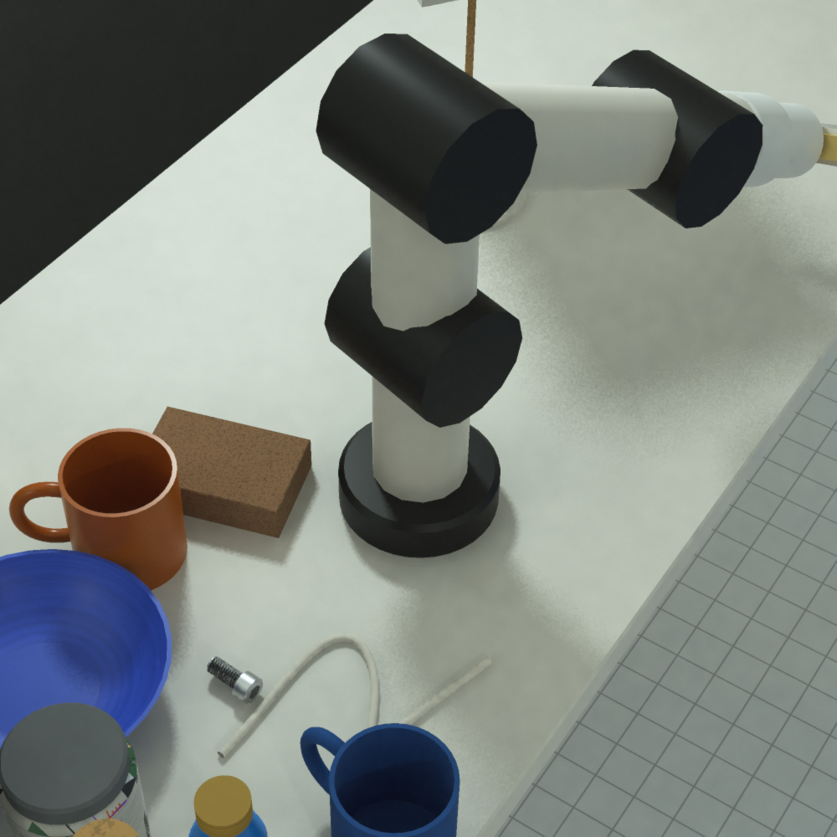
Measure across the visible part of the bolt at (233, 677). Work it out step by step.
True size ≈ 3.8 cm
Opposite edges: (209, 661), (258, 694)
Size in the image = √((258 - 209)² + (694 - 661)²) = 59 px
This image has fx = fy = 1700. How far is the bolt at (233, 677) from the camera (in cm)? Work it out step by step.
Depth = focal length × true size / size in the image = 1700 × 3.8 / 59 = 109.5 cm
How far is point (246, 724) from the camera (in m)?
1.070
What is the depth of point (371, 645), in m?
1.119
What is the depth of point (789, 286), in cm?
136.2
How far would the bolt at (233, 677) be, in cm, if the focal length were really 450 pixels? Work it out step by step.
Depth = focal length × true size / size in the image = 450 × 3.8 / 59 = 29.0 cm
